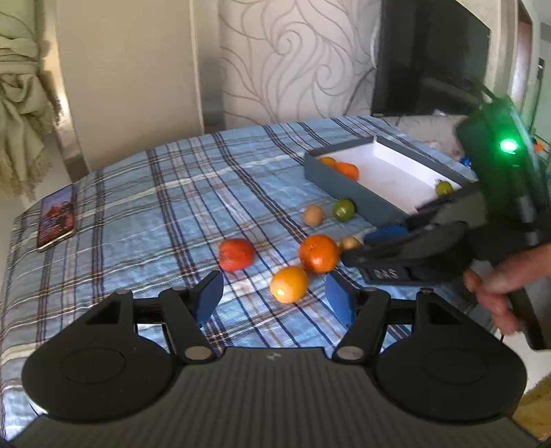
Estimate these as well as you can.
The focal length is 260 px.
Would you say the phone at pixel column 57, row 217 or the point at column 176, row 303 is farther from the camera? The phone at pixel column 57, row 217 lies farther out.
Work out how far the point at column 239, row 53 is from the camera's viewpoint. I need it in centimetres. Roughly 52.3 cm from the viewpoint.
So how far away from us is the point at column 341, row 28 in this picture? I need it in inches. Depth: 22.8 in.
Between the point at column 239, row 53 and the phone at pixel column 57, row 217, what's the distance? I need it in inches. Looks like 20.5 in.
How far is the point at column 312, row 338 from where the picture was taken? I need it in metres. 0.186 m, roughly.
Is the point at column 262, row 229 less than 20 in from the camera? Yes.
